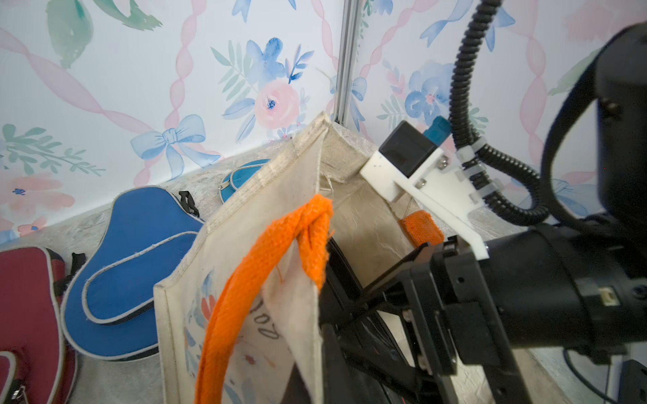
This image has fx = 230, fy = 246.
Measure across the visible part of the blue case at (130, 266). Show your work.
Physical size ≈ 26.6 cm
Edge pixels: (98, 358), (159, 187)
Size in the image = √((159 - 98)² + (358 - 187)²) = 182 px
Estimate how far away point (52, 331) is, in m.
0.261
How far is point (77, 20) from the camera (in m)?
0.323
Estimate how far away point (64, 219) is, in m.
0.421
